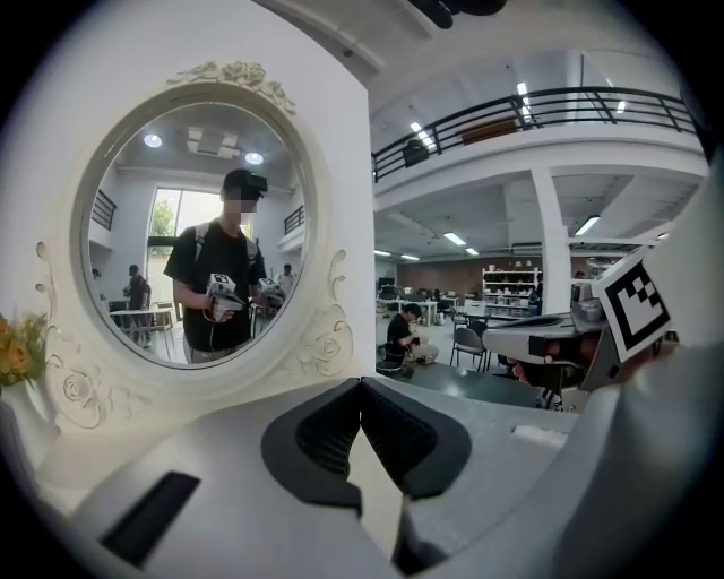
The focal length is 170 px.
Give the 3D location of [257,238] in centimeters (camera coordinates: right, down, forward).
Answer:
(-19.7, -9.8, 28.6)

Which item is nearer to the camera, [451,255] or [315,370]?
[315,370]

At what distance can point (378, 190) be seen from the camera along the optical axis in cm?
269.8

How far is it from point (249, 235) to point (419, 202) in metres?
2.782

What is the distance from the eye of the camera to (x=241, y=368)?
0.237m

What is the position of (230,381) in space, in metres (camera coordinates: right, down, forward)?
(-0.217, 0.153, 0.221)

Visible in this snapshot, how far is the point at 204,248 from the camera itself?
0.221 m

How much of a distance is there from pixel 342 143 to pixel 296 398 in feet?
1.955

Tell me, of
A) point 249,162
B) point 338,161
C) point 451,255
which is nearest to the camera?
point 249,162

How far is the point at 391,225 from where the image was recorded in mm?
3649

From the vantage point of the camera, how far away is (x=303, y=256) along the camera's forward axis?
0.346 metres

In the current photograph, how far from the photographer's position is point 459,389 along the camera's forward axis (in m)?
1.592

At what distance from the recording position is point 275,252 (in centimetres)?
31.1

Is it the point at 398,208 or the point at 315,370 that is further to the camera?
the point at 398,208

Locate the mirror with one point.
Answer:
(204, 249)

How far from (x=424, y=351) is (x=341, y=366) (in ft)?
7.259

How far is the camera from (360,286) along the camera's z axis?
1.612 feet

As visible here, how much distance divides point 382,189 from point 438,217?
4.920 ft
